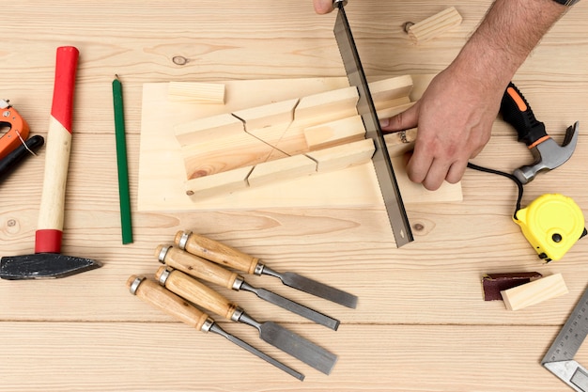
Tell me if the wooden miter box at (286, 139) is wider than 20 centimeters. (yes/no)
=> no
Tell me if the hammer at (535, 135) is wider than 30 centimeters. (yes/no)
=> no
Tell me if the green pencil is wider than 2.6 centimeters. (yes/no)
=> no
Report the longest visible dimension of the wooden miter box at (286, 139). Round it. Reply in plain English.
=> Probably 31 centimeters.
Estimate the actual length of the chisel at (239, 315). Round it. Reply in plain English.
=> Best guess, 25 centimeters.
